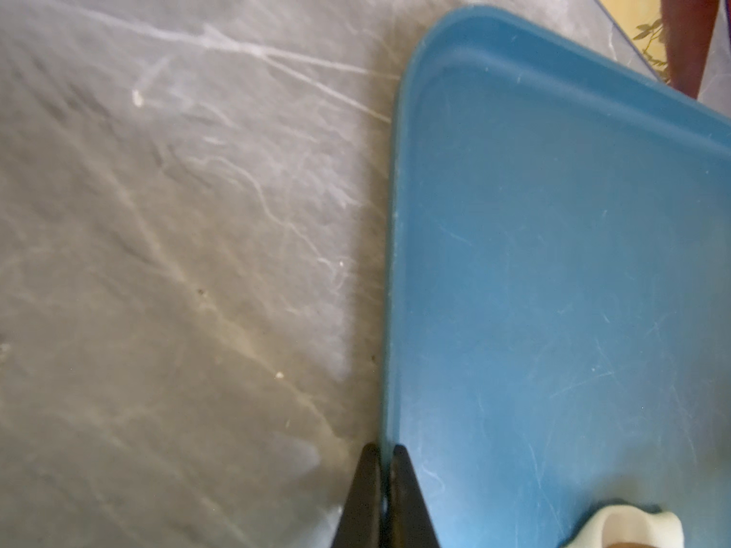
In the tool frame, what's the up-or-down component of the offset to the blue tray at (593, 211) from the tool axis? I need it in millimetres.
Up 52 mm.

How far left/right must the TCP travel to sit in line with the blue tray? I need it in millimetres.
Right 87 mm.

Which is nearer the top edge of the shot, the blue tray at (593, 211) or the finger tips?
The blue tray at (593, 211).

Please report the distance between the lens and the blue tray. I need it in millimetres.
About 132 mm.

